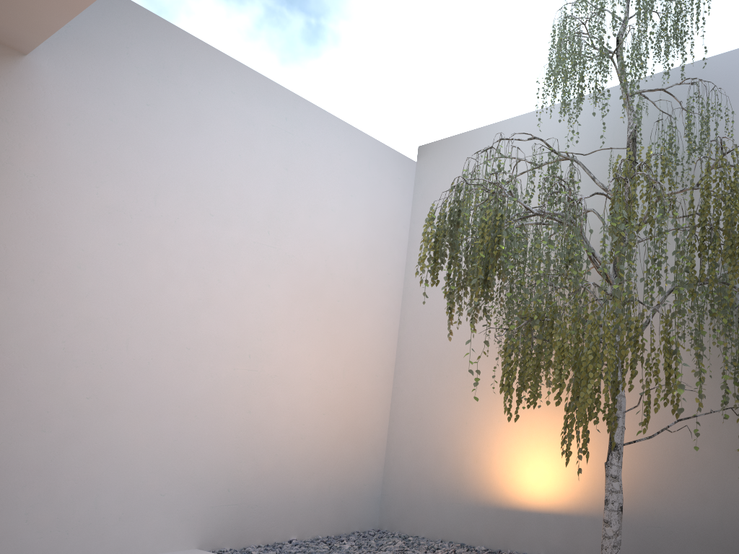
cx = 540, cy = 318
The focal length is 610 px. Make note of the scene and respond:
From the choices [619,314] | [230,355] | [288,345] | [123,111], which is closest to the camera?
[619,314]

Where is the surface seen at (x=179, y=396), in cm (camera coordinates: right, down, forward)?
(-220, 48, 371)

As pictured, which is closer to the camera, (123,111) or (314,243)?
(123,111)

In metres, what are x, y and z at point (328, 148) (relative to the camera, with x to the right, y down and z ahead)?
(-1.68, -1.33, 4.76)

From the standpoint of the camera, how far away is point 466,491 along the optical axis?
4.54 m

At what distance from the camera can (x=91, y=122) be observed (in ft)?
11.1

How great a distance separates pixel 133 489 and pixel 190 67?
262cm

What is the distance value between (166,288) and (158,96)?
3.87 feet

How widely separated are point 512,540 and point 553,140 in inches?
118

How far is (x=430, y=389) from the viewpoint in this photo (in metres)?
4.93

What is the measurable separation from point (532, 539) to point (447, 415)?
1199 mm

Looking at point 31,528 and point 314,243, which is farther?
point 314,243

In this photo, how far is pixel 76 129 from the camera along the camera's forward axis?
3.33m

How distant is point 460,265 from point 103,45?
8.15 feet

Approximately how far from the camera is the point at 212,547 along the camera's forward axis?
382cm

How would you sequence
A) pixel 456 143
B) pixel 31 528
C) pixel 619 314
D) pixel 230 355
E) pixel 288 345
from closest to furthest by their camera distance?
pixel 619 314, pixel 31 528, pixel 230 355, pixel 288 345, pixel 456 143

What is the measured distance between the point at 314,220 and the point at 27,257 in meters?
1.79

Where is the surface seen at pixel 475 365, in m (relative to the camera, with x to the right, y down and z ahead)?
(-0.49, 0.37, 4.73)

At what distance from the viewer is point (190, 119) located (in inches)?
152

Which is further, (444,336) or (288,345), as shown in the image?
(444,336)

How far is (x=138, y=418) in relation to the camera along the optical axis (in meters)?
3.51

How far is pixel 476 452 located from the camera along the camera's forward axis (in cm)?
456

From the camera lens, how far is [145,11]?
3.67 metres
